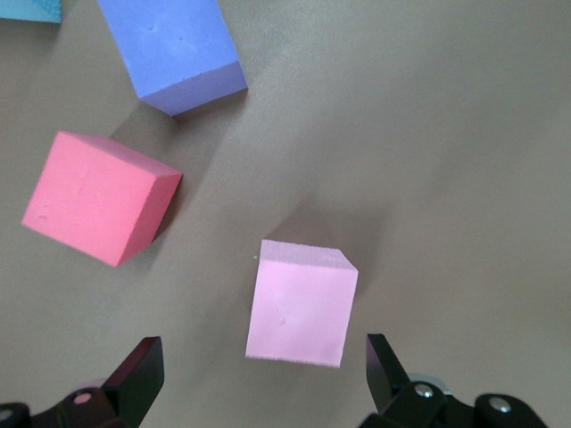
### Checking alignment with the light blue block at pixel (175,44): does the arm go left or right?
left

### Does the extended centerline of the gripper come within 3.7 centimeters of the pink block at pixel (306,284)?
Yes.

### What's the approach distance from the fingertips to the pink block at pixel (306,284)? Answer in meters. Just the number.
0.045

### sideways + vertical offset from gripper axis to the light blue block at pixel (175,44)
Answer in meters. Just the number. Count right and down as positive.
[-0.049, -0.148]

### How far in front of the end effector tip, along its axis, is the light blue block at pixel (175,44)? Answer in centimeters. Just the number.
3.8

